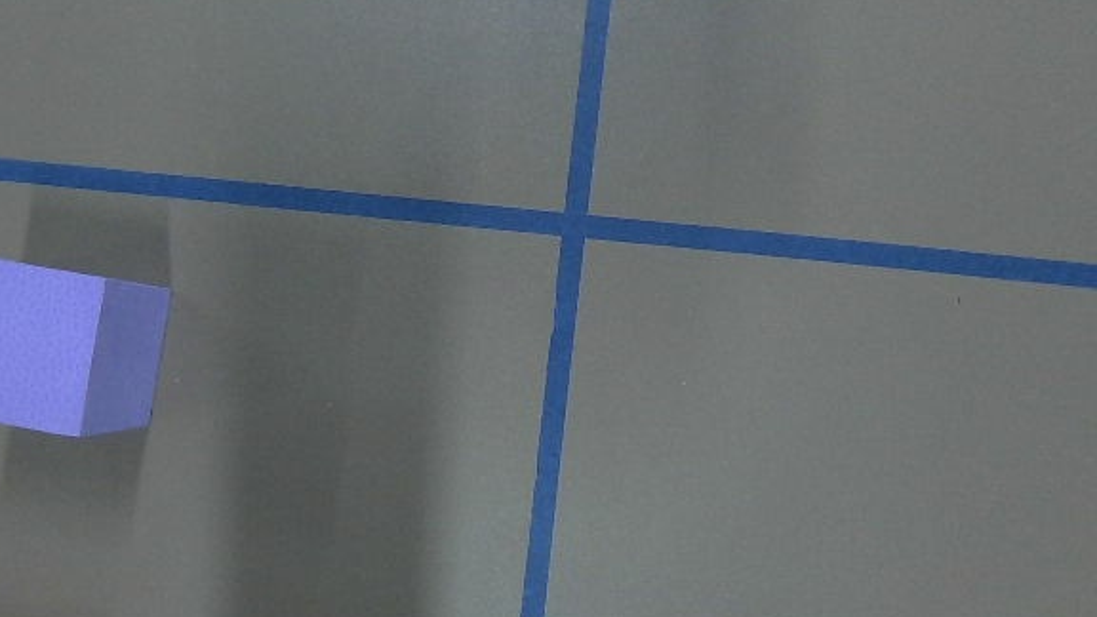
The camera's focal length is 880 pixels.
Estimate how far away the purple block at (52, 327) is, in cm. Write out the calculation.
Physical size ≈ 6.0 cm
Edge pixels: (34, 430), (63, 270)
Apparent size = √((63 − 34)² + (430 − 270)²) = 163 px
Distance from the camera = focal length × physical size / apparent size = 880 × 6.0 / 163 = 32.4 cm
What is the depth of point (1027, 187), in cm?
36.8
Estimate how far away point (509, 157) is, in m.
0.38
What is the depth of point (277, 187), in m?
0.38
